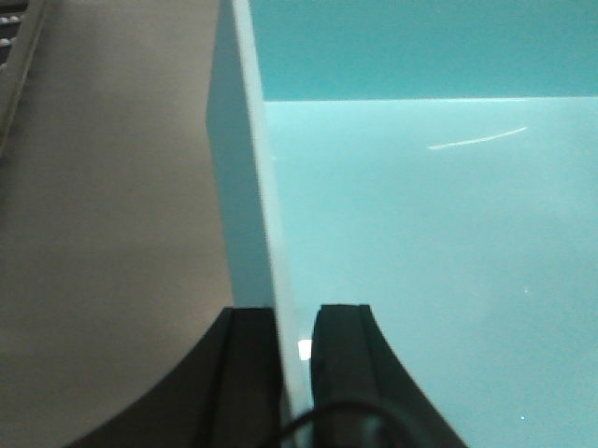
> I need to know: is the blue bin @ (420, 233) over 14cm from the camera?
yes
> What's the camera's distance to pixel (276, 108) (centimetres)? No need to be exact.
Maybe 24cm.
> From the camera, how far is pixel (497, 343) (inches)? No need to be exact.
Around 8in.
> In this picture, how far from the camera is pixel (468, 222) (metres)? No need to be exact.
0.23m.
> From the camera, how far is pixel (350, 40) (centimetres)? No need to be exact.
Roughly 21cm.
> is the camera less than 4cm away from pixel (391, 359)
no
